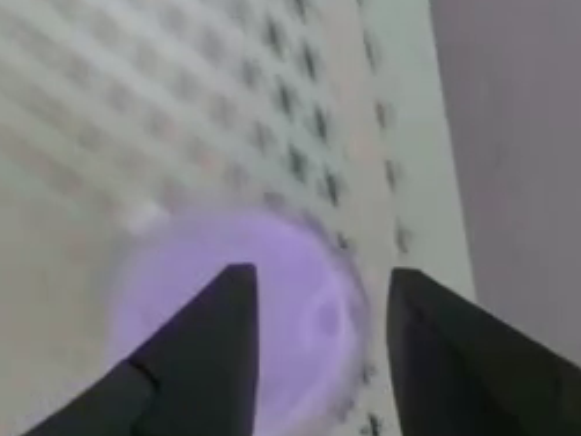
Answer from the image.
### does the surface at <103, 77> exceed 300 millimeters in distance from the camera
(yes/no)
No

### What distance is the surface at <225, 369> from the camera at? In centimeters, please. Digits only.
7.5

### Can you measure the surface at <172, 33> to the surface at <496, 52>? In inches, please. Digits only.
44.6

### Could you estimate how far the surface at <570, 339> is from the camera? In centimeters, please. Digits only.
134.3

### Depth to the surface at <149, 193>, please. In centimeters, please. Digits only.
17.1

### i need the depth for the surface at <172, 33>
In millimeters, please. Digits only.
169

